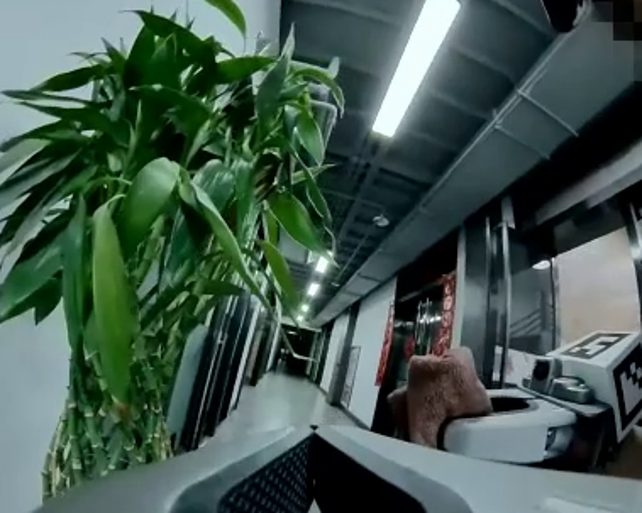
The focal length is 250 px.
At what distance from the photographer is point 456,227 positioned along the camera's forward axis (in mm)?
3130

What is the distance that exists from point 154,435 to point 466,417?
48.5 centimetres

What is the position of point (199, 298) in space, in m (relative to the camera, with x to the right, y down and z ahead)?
(-0.189, 0.061, 0.367)

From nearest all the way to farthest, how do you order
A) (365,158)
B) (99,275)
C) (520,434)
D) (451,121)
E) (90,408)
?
1. (520,434)
2. (99,275)
3. (90,408)
4. (451,121)
5. (365,158)

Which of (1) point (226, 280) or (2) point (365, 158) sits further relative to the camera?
(2) point (365, 158)

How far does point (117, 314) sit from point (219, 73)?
37.5 centimetres

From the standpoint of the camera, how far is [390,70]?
1907mm

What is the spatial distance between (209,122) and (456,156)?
2574mm

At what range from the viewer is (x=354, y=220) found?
393.3 centimetres

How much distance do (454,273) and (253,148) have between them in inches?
139.62

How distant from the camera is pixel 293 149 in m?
0.384

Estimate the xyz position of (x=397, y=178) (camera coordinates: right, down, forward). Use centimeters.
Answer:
(90.1, -94.3, 301.1)

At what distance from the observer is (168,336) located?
36.3 centimetres

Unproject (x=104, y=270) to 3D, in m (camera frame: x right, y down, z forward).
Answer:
(-0.188, 0.005, 0.183)

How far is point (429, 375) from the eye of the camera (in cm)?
14.8

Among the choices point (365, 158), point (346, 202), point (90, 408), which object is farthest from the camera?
point (346, 202)

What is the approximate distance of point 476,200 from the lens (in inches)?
98.60

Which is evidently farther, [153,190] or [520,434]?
[153,190]

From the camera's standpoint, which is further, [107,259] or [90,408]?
[90,408]

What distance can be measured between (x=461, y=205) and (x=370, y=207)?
1.253 metres

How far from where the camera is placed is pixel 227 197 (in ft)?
0.926

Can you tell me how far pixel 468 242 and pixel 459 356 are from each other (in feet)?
10.735

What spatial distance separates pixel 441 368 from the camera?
14.6 cm
